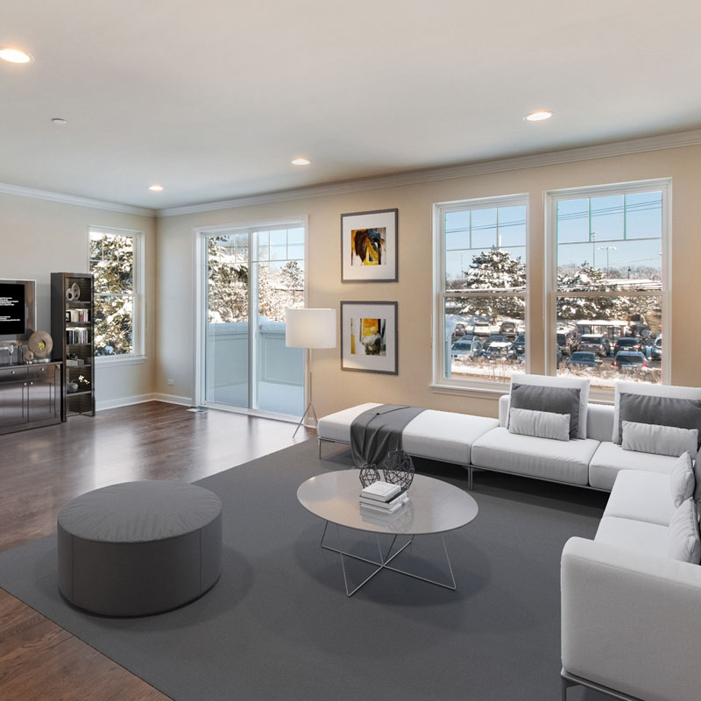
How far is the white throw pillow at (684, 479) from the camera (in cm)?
278.1
